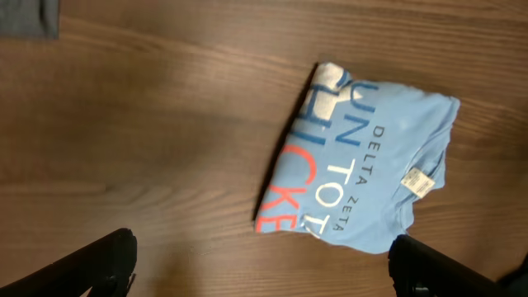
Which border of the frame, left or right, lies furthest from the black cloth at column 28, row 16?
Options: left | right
right

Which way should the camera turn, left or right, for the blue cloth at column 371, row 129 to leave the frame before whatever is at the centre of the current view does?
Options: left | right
left

